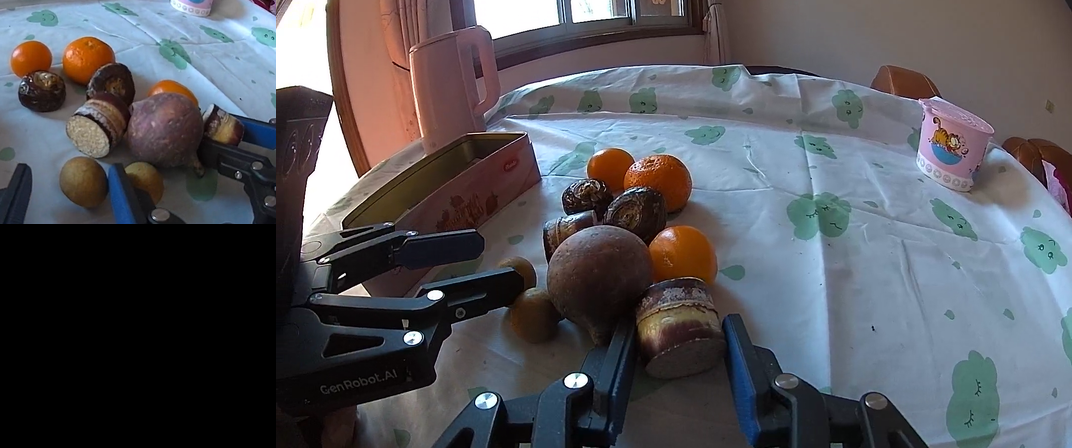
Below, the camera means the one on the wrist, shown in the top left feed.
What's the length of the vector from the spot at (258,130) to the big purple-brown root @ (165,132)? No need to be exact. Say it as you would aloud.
three inches

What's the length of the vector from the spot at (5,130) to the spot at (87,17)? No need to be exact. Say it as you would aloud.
nine inches

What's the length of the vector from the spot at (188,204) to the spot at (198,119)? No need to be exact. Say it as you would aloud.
two inches

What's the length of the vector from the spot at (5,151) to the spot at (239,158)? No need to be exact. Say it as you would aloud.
six inches

